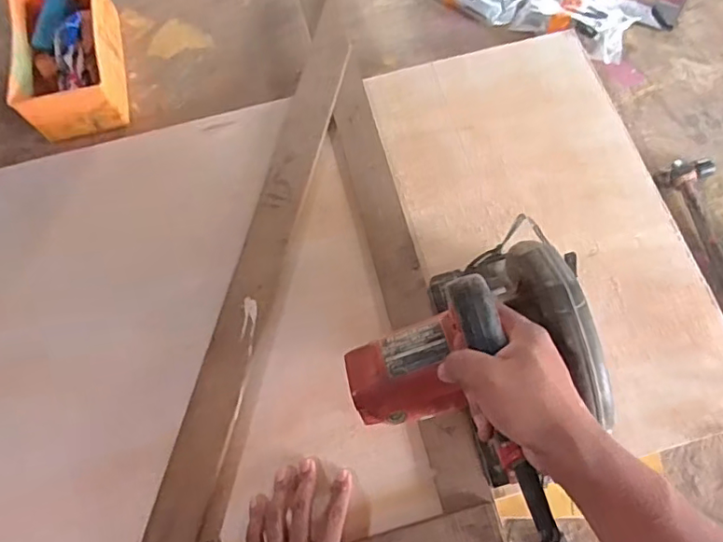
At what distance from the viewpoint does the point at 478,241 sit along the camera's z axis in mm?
687

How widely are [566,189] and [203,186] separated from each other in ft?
1.563

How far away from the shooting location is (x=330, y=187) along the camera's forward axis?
0.745 m

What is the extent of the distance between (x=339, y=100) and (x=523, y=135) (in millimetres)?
257

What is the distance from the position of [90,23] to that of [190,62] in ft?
0.444

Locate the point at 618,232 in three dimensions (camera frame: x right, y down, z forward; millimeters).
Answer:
(310, -46, 655)

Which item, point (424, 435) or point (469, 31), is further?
point (469, 31)

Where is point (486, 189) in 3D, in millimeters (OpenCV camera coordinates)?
(162, -103, 718)

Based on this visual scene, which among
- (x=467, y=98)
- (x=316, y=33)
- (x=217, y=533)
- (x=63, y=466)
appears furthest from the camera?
(x=316, y=33)

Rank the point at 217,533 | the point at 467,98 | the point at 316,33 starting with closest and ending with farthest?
the point at 217,533, the point at 467,98, the point at 316,33

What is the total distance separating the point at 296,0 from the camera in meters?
0.898

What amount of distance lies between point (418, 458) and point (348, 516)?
0.304 feet

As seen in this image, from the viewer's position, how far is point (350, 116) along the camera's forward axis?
0.789 metres

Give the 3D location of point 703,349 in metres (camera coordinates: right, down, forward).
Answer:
(0.380, 0.086, 0.585)

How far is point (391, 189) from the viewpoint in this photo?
0.728 m

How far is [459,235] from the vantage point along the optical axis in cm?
69.4

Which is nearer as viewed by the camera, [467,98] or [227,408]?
[227,408]

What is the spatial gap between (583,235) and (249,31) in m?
0.600

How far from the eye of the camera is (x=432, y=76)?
0.812 metres

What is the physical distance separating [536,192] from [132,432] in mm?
557

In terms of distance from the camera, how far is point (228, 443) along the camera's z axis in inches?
23.78

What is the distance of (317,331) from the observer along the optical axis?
2.118ft

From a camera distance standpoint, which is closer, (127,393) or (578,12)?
(127,393)
